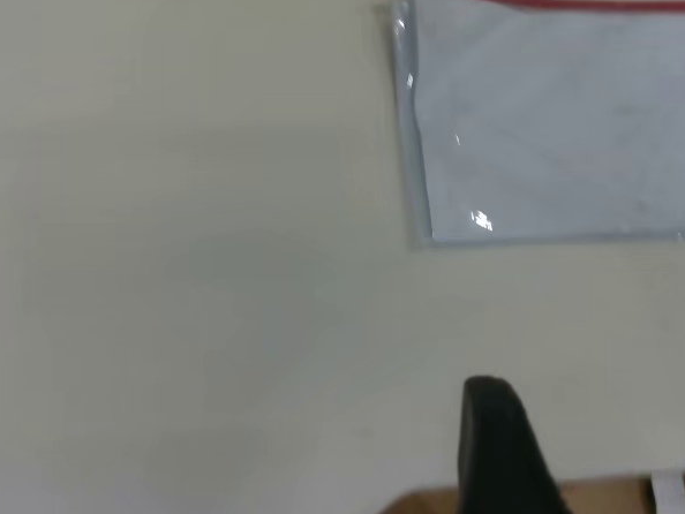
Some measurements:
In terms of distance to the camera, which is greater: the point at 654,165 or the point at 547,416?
The point at 654,165
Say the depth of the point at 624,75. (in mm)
618 mm
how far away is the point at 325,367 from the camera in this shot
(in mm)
499 mm
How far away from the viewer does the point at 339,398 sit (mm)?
492 mm
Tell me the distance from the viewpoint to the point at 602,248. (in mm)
567 mm
